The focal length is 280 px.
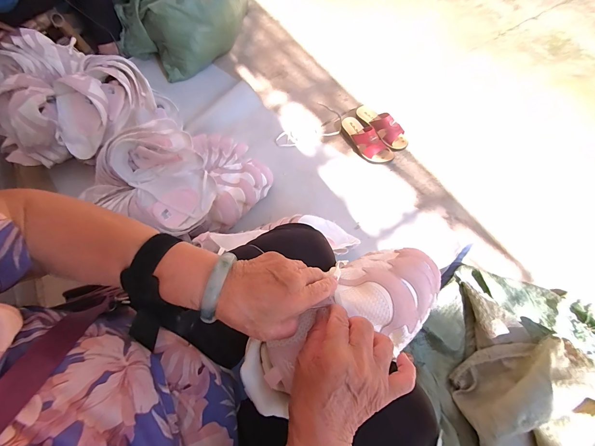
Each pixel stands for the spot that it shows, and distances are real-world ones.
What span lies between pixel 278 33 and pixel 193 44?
438 mm

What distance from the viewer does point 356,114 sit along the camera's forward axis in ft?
3.36

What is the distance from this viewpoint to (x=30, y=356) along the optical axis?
184mm

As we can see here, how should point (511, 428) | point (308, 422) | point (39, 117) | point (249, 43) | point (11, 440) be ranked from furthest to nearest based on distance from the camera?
point (249, 43) > point (39, 117) > point (511, 428) > point (308, 422) > point (11, 440)

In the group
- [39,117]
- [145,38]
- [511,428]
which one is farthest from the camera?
[145,38]

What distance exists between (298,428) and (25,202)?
0.988 ft

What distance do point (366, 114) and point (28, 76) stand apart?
1.05m

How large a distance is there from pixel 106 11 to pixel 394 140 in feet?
4.23

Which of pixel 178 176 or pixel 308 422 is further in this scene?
pixel 178 176

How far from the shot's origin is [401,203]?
34.79 inches

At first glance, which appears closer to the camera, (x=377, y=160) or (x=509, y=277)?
(x=509, y=277)

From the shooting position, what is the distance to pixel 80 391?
0.619 ft

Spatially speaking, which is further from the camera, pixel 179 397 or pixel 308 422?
pixel 179 397

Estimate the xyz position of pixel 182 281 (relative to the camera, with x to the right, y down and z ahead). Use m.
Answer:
(-0.101, 0.051, 0.243)

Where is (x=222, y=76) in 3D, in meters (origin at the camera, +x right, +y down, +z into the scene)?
(-0.321, -0.626, 1.188)

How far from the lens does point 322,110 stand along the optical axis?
1070 mm

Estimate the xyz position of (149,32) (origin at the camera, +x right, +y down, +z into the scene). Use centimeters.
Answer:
(-56.6, -72.8, 106.3)

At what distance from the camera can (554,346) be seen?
616 mm

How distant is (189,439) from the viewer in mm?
269

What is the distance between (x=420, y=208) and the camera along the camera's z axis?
34.45 inches

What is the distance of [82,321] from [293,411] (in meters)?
0.20

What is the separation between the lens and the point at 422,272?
34.3 centimetres

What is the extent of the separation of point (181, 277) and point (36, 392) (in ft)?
0.36
